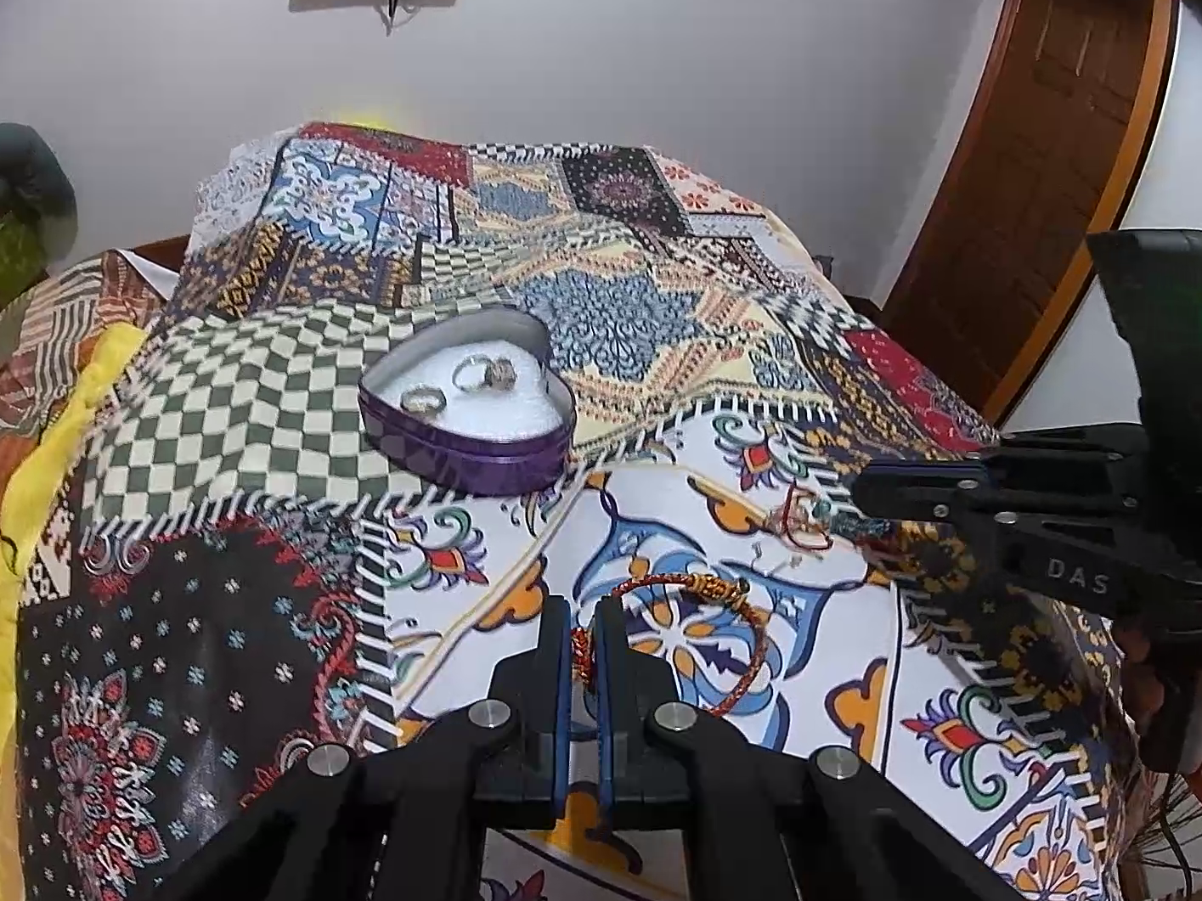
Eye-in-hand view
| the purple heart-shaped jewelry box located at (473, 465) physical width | 10 cm. |
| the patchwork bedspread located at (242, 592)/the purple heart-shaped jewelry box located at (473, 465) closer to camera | The patchwork bedspread. |
